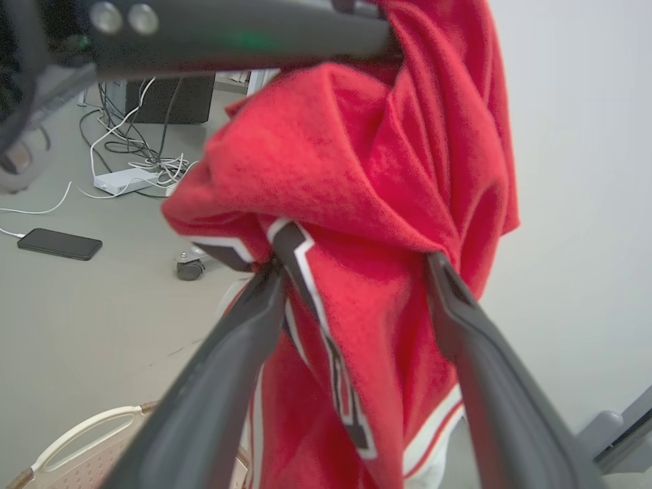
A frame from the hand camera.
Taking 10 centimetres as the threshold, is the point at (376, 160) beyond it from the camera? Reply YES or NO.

NO

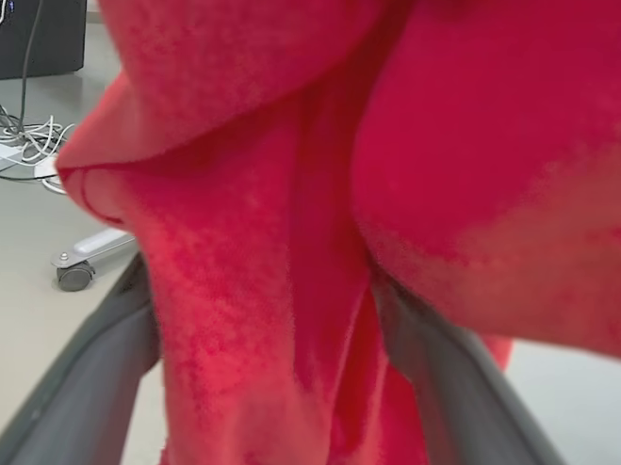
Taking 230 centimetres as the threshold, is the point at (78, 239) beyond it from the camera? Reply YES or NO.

NO

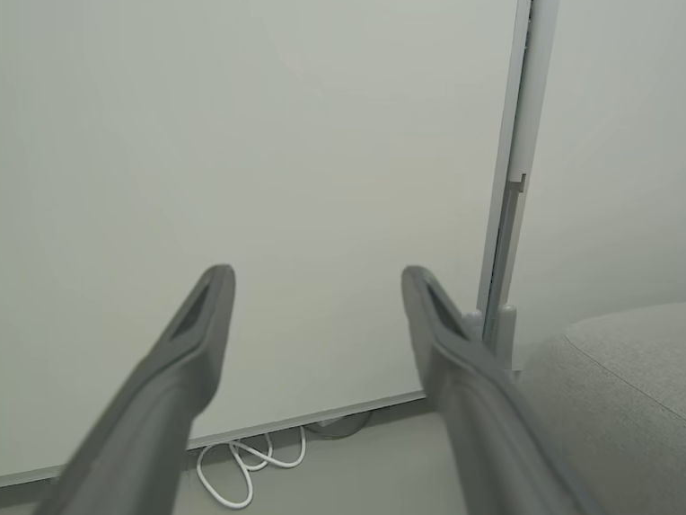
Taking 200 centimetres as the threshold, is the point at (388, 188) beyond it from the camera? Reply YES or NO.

NO

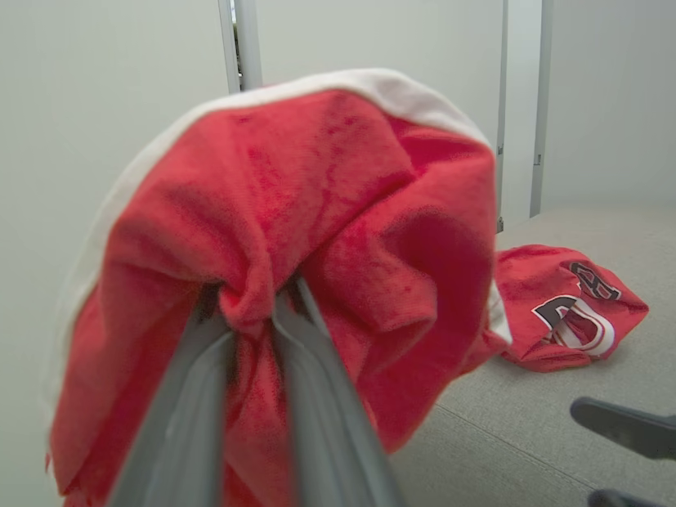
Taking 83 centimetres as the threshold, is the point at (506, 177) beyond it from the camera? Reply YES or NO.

YES

